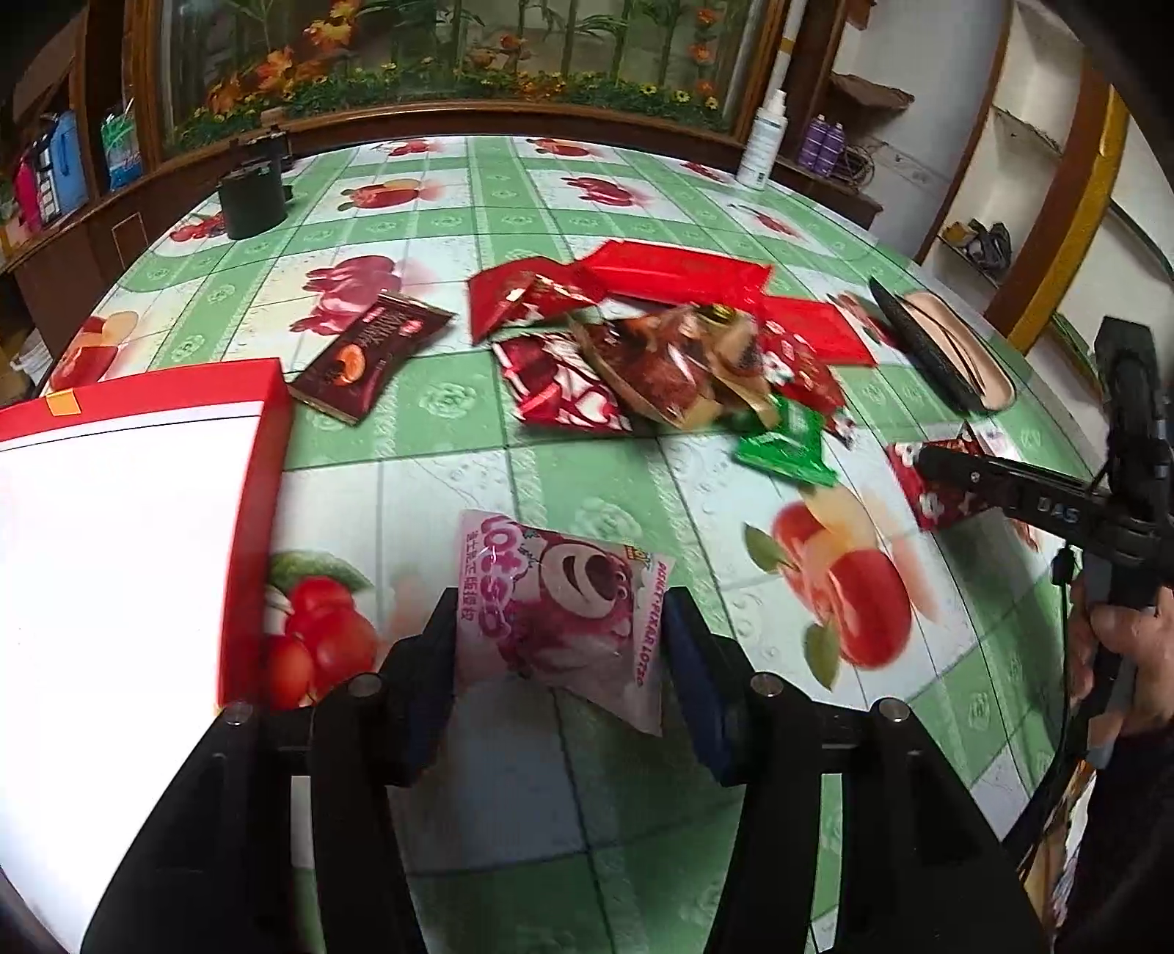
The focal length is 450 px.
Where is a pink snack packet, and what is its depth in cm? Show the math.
Pixel: (564, 610)
Edge pixels: (459, 596), (658, 643)
Apparent size = sqrt((658 - 459)^2 + (643 - 596)^2) = 204 px
Real size: about 5.0 cm
Depth = focal length * real size / apparent size = 450 * 5.0 / 204 = 11.0 cm
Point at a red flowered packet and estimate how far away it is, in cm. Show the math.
Pixel: (556, 389)
Edge pixels: (515, 403), (597, 374)
Apparent size = sqrt((597 - 515)^2 + (403 - 374)^2) = 87 px
Real size: about 3.3 cm
Depth = focal length * real size / apparent size = 450 * 3.3 / 87 = 17.1 cm
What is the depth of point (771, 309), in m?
0.235
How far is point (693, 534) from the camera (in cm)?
15.5
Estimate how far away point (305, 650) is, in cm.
11.1
